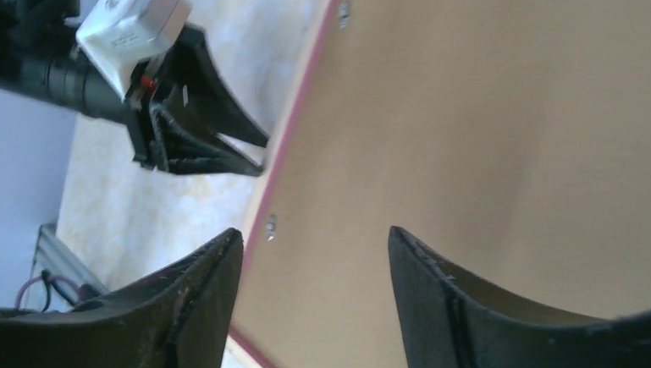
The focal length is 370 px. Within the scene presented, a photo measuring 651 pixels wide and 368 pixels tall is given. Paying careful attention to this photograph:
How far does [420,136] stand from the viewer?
0.277 m

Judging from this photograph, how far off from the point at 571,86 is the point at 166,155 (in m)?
0.289

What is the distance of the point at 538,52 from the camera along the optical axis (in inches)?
9.26

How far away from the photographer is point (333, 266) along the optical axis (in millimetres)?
307

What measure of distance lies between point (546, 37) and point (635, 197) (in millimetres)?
111

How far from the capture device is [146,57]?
21.9 cm

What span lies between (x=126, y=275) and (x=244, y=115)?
33.4 centimetres

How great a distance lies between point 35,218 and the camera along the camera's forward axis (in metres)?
0.672

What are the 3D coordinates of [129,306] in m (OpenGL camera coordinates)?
(-0.038, -0.024, -0.071)

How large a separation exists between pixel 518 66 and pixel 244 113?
0.216 m

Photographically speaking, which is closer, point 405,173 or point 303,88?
point 405,173

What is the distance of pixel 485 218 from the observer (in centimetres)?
24.9

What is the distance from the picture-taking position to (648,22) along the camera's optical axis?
205 millimetres

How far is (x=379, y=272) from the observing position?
28.7 centimetres

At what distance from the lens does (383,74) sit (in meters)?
0.296

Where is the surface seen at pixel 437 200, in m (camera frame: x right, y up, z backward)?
(0.082, -0.012, -0.268)

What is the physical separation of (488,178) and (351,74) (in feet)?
0.461

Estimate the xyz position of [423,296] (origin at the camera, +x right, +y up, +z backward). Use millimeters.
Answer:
(27, -31, -101)

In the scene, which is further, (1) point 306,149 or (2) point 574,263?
(1) point 306,149

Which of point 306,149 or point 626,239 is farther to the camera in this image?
point 306,149

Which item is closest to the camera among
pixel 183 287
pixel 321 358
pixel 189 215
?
pixel 183 287

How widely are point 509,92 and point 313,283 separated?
212 millimetres

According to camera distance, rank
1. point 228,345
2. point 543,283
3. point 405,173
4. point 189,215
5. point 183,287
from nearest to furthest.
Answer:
point 183,287 < point 543,283 < point 405,173 < point 228,345 < point 189,215
